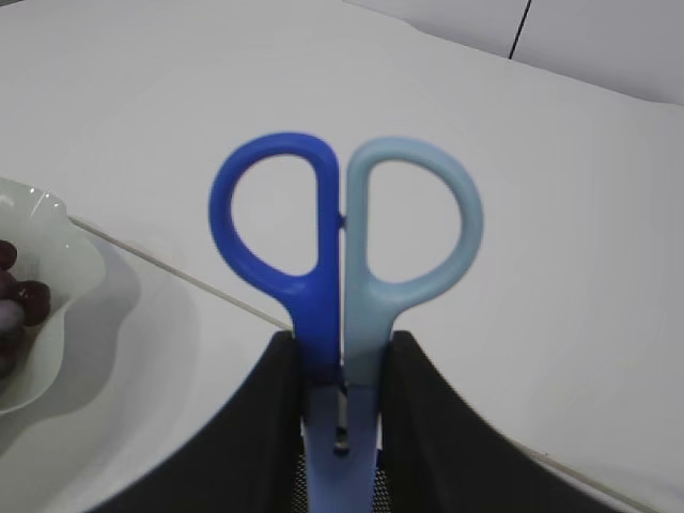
Could you estimate how far point (404, 19) is from the camera in cm? Just the number.
=> 82.1
How far from the camera would you say point (296, 356) is in cm? Just the number.
=> 10.5
Does point (77, 164) lie farther from the camera than point (517, 167)? Yes or no?
=> No.
What's the z-distance of point (402, 319) from the camera in cm? Just the number.
=> 35.5
Would you say point (72, 74) lies more than 30 cm from where the camera is? Yes or no?
=> Yes.
From this vantage point, how far off is point (419, 158) in cm? Just the number.
=> 9.8
How far is it from point (402, 319) over to point (72, 74) in cm? Just the number.
=> 45.1
